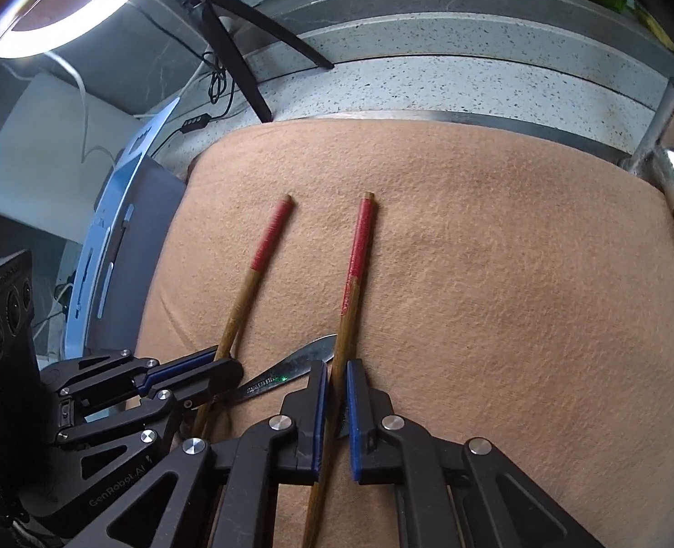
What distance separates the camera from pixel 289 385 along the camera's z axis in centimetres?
13.2

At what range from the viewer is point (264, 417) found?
0.435 feet

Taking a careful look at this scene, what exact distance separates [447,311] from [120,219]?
248mm

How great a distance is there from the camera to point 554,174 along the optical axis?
100 mm

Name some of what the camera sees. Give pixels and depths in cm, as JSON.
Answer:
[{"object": "speckled grey tabletop", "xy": [426, 92], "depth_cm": 19.7}]

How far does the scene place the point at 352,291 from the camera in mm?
126

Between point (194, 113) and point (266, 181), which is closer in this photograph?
point (266, 181)

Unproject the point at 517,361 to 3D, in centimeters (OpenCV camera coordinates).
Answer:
(7.1, 3.3, 9.1)

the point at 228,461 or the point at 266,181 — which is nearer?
the point at 228,461

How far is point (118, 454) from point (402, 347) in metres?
0.129

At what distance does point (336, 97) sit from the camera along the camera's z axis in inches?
9.31

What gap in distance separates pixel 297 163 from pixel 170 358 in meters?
0.162

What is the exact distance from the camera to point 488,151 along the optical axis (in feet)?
0.382

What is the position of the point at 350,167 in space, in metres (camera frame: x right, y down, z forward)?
(0.007, -0.059, 0.148)

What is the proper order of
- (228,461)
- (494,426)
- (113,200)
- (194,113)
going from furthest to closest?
(194,113) → (113,200) → (494,426) → (228,461)

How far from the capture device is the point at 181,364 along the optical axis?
13.3cm

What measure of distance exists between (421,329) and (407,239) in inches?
1.62

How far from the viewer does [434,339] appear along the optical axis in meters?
0.108
